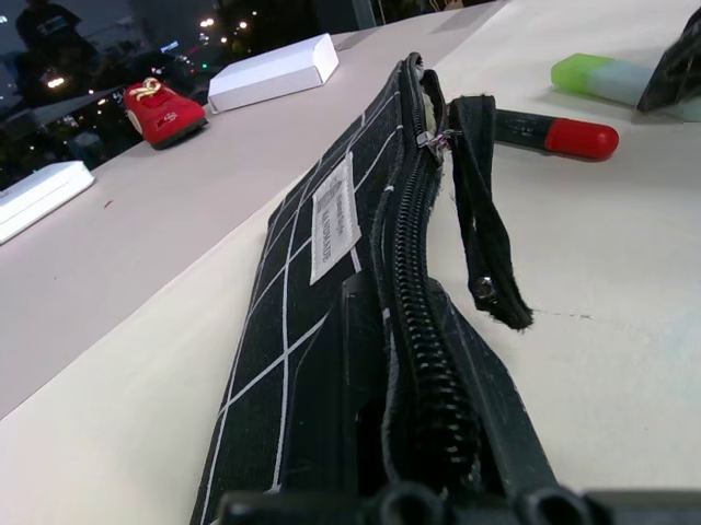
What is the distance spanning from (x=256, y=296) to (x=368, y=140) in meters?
0.081

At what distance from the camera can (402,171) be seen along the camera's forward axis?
4.24 inches

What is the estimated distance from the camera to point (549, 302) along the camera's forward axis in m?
0.159

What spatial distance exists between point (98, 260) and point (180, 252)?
89 mm

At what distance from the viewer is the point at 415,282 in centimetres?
7.7

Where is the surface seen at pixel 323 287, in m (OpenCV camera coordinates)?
(-0.008, 0.007, 0.134)

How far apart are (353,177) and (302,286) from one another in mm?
43

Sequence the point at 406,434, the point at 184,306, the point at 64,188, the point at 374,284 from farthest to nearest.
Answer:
the point at 64,188, the point at 184,306, the point at 374,284, the point at 406,434

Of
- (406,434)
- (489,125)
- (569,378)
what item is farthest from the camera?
(569,378)

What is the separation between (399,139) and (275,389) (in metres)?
0.084

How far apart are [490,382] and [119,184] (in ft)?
1.757

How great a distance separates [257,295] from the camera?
186 mm

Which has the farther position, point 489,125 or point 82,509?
point 82,509

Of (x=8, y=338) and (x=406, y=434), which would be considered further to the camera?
(x=8, y=338)

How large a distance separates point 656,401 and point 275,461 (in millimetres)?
104

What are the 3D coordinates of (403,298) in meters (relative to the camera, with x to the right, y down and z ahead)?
(0.009, 0.006, 0.075)

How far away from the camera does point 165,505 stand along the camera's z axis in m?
0.146

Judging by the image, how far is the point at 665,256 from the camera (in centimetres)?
15.8

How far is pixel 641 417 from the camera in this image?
0.115m

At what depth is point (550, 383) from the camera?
0.133 metres

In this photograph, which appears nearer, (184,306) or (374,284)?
(374,284)

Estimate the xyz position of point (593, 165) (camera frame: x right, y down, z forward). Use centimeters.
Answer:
(12.6, -5.2, 22.1)

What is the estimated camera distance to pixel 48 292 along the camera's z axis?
32.6 cm
